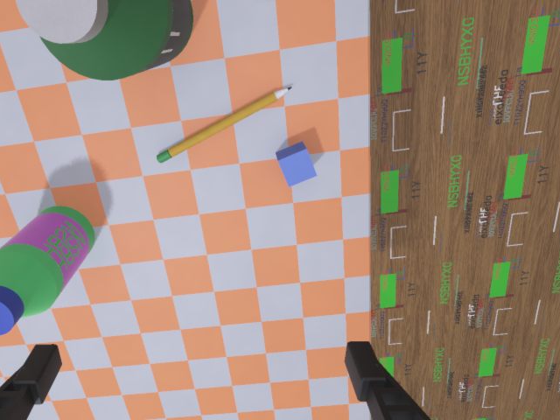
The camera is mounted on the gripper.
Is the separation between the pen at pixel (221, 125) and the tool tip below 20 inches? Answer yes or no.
Yes.
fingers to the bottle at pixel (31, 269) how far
Approximately 7.5 inches.
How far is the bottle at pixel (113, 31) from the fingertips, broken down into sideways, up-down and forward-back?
Left: 1.6 inches, then up: 3.6 inches, then forward: 3.5 inches.
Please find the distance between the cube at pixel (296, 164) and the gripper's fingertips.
Approximately 7.9 inches.
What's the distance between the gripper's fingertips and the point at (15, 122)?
Approximately 10.8 inches.
